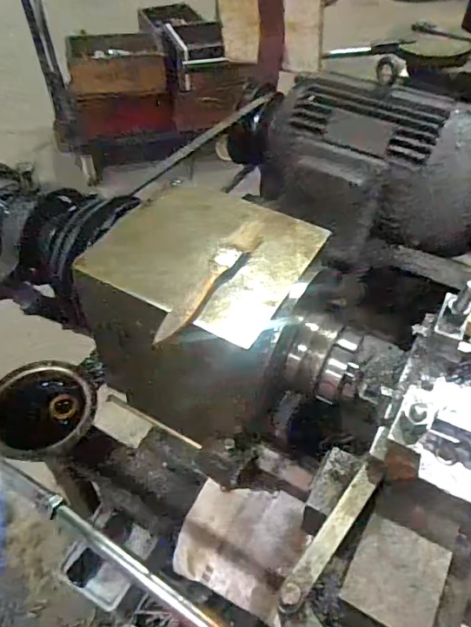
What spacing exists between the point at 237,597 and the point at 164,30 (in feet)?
6.880

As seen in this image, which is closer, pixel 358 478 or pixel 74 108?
pixel 358 478

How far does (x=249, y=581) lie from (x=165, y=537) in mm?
127

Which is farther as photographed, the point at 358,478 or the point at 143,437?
the point at 143,437

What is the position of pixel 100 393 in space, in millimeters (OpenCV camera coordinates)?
(-171, 102, 627)

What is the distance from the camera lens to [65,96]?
215.4 centimetres

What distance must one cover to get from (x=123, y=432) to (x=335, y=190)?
397mm

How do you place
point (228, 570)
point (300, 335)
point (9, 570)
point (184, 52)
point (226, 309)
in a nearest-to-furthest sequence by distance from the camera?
1. point (226, 309)
2. point (300, 335)
3. point (228, 570)
4. point (9, 570)
5. point (184, 52)

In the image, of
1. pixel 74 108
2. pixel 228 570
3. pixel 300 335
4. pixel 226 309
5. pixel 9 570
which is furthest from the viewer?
pixel 74 108

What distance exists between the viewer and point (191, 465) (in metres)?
0.618

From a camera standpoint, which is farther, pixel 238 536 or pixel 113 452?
pixel 113 452

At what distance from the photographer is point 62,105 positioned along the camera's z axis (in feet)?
7.080

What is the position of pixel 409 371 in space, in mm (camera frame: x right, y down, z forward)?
(164, 54, 467)

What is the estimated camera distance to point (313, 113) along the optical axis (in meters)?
0.657

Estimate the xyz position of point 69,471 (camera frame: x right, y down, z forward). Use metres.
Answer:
(-0.208, 0.197, 0.620)

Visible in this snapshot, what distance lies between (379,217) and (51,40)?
2.233 m

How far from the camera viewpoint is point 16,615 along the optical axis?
1.116 m

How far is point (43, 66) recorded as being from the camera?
200.3 cm

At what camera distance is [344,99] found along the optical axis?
25.66 inches

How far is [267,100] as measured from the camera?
2.424 feet

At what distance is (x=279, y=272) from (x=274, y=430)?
0.177 metres

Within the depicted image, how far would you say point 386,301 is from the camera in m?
0.624

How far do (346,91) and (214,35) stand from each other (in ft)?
5.799
